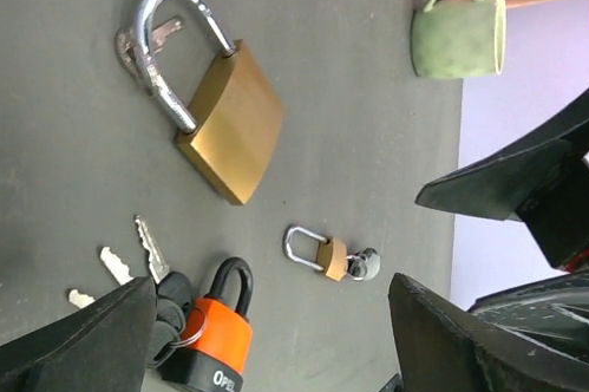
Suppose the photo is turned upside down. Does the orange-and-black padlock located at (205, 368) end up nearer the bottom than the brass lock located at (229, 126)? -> no
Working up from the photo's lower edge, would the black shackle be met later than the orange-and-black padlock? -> yes
